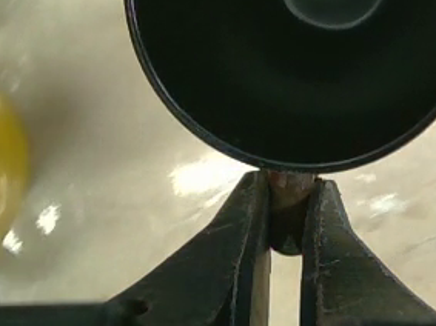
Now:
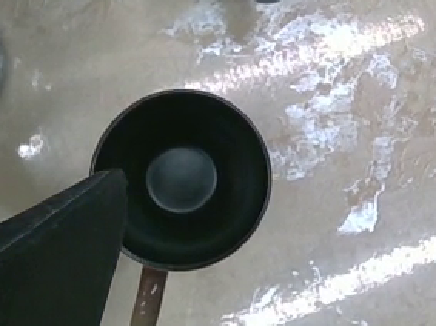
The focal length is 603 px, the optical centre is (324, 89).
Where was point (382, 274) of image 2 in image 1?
hidden
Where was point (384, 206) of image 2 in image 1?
hidden
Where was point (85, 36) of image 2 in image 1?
out of view
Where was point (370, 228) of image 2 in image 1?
hidden
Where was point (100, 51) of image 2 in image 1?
out of view
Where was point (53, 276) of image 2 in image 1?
on the gripper
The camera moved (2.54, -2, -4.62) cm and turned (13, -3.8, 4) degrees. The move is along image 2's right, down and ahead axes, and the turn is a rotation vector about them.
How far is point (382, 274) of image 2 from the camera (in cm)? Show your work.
In image 1: hidden, so can't triangulate
Depth by eye ≈ 32.3 cm
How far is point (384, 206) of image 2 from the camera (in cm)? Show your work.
In image 1: hidden, so can't triangulate
Depth by eye ≈ 32.9 cm
